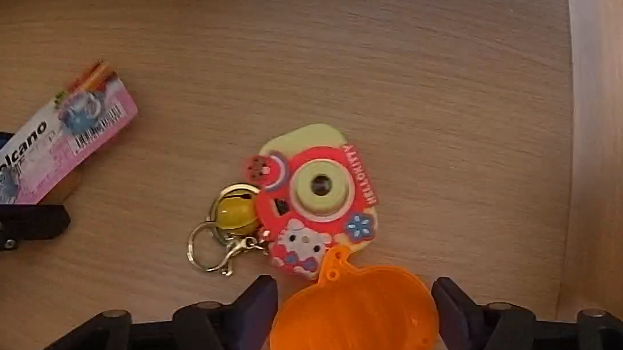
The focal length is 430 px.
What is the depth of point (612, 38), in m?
0.148
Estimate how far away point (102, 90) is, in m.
0.175
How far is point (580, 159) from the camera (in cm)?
17.5
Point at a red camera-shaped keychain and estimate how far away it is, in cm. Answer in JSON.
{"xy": [317, 199], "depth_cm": 16.4}
